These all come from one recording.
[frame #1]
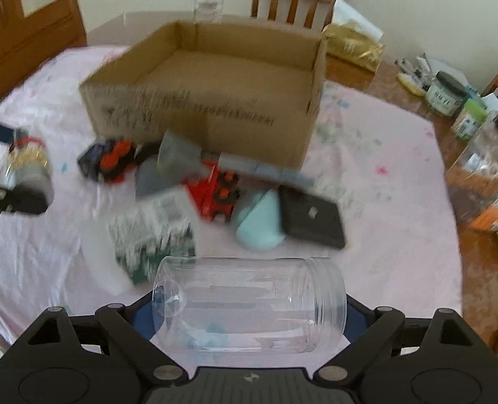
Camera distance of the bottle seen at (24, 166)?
6.4 inches
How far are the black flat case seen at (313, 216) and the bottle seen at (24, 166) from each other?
9.7 inches
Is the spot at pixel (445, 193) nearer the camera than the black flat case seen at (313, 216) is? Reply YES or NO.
NO
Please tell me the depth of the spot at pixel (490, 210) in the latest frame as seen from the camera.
9.7 inches
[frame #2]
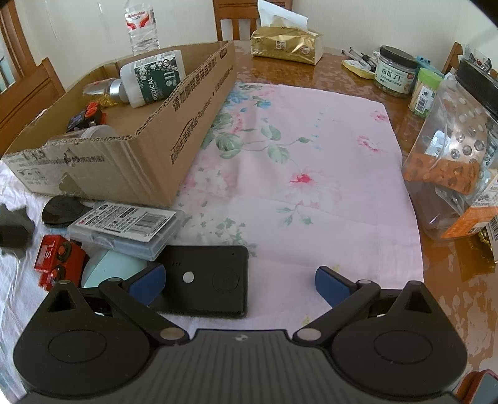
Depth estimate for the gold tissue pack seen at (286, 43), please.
13.5 inches
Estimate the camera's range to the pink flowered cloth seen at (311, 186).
7.7 inches
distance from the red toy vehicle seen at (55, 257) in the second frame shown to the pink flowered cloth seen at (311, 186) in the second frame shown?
9.0 inches
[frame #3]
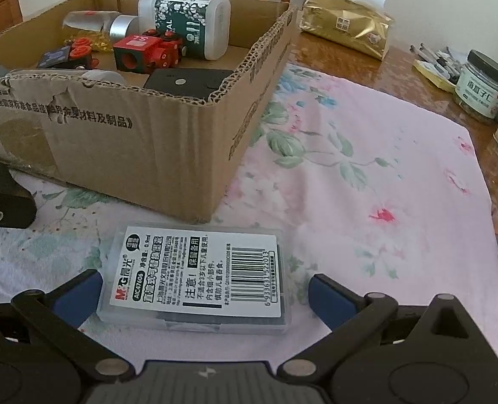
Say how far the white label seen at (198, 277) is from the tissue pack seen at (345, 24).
16.2 inches
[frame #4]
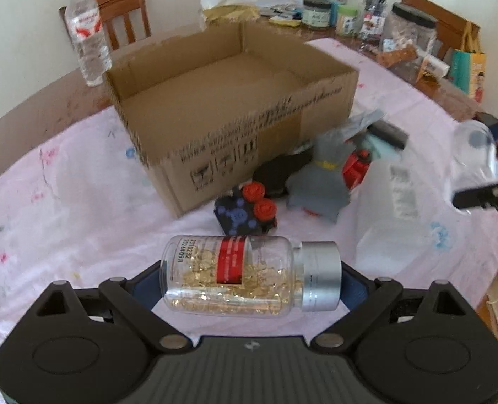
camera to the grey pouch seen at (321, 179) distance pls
8.9 inches
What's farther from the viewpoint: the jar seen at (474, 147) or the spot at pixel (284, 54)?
the spot at pixel (284, 54)
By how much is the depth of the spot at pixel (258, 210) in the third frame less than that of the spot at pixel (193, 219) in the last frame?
2.4 inches
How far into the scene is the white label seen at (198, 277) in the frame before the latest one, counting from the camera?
5.6 inches
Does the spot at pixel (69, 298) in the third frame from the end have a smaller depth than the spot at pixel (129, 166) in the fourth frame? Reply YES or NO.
YES
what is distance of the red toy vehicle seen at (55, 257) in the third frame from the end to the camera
5.6 inches
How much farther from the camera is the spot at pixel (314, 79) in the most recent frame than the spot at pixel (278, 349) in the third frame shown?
7.8 inches
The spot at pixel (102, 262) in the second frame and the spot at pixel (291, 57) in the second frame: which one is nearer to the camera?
the spot at pixel (102, 262) in the second frame
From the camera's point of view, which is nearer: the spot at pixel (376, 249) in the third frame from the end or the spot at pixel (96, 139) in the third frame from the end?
the spot at pixel (96, 139) in the third frame from the end
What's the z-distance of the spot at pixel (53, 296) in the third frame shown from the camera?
3.5 inches
